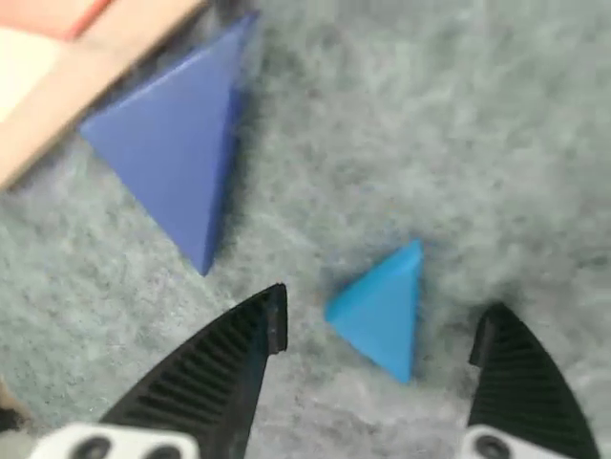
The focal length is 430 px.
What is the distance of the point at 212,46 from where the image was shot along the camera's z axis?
0.277 feet

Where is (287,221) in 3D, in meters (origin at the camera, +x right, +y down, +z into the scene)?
(-0.007, -0.002, 0.110)

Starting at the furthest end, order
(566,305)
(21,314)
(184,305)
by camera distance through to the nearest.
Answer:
(21,314) > (184,305) > (566,305)

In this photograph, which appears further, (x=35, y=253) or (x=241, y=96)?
(x=35, y=253)

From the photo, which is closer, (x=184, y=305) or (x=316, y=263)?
(x=316, y=263)

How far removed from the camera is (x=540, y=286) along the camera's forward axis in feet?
0.341

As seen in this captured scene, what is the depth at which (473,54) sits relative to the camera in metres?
0.080

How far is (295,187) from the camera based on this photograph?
0.104m

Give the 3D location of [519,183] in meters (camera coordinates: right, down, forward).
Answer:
(0.043, -0.010, 0.091)

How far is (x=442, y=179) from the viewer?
9.5 cm

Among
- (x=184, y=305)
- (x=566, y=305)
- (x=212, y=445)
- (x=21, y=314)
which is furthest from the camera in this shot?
(x=21, y=314)

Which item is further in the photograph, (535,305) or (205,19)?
(535,305)

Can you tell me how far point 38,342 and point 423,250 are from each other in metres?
0.150

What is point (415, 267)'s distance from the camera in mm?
103

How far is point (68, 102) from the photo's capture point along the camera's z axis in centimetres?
9.6

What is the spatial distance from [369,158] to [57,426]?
7.79 inches

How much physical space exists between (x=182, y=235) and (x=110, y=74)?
40 mm

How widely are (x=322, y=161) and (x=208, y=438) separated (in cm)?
6.1

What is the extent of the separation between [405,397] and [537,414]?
60 millimetres

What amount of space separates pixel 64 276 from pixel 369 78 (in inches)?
4.60

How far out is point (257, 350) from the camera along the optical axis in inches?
4.12

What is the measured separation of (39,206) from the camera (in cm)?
12.6

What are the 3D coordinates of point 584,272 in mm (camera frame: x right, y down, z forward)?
(62, 10, 99)
